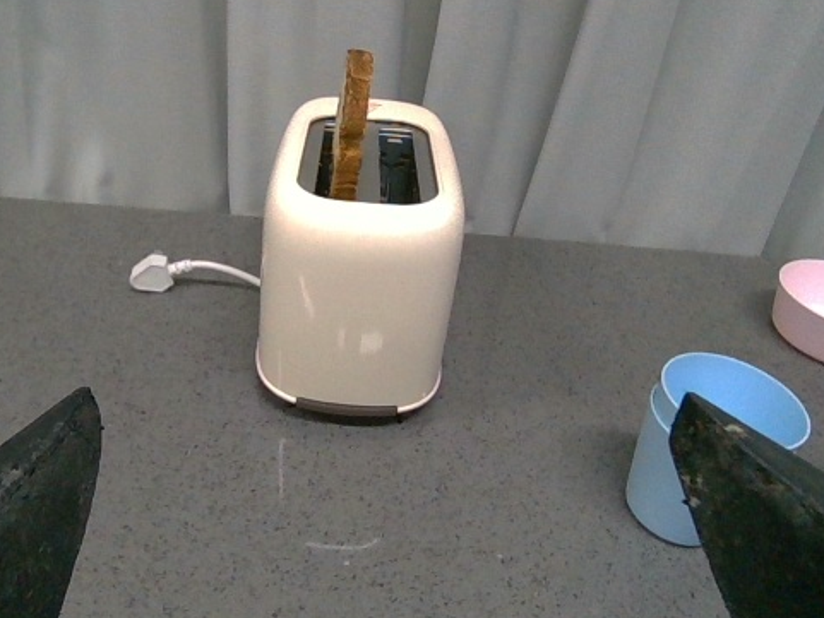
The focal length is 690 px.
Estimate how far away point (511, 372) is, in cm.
54.4
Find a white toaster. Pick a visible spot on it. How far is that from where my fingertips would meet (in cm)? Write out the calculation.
Where the fingertips would meet: pixel (387, 413), depth ~ 10.2 cm
White toaster: pixel (358, 274), depth ~ 41.4 cm
Forward = object depth - fingertip depth = 41.4 - 10.2 = 31.2 cm
Right of the fingertips ~ 1.4 cm
Down from the fingertips ~ -2.7 cm
Distance = sqrt(forward**2 + right**2 + down**2) = sqrt(31.2**2 + 1.4**2 + (-2.7)**2) = 31.3 cm
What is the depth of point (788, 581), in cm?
7.8
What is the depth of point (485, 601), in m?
0.38
